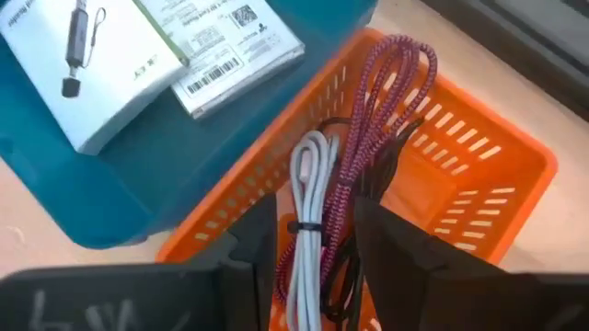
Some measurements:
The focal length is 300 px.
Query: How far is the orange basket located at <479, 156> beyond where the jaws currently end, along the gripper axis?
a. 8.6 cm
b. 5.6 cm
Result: b
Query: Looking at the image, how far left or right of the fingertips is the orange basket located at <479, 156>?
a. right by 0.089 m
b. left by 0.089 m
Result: a
